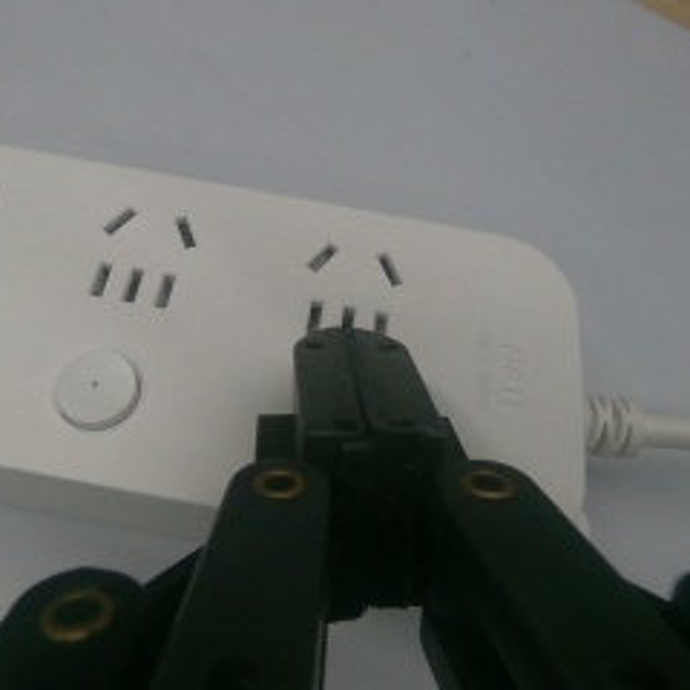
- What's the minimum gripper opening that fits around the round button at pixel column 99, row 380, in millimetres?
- Approximately 14 mm
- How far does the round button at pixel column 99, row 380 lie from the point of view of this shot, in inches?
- Approximately 4.3 in
